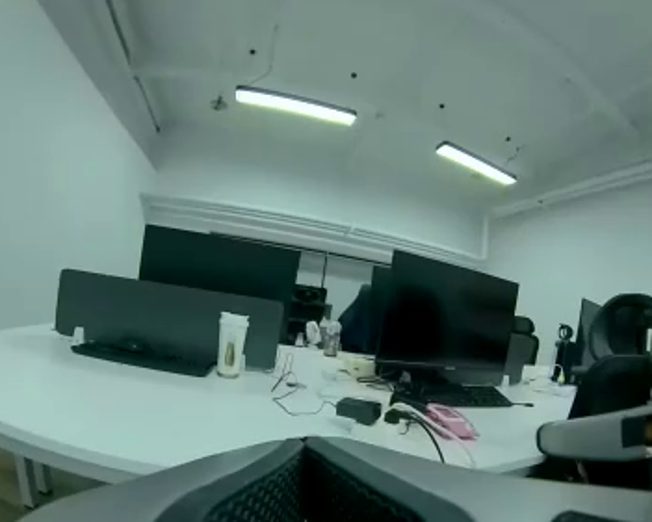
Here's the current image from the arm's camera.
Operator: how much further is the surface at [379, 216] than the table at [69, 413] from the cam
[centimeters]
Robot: 370
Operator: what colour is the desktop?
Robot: The desktop is white.
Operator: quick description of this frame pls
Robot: An office with a long desk holding monitors, keyboards, a tall cup and some cables, with chairs on the right and two lit ceiling lights above.
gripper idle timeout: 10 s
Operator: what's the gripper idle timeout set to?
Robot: The gripper idle timeout is 10 s.
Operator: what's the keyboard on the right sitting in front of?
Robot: It's in front of a black monitor.
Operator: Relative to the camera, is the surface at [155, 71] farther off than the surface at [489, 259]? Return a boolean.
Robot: False
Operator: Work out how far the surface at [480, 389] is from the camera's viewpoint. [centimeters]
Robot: 93
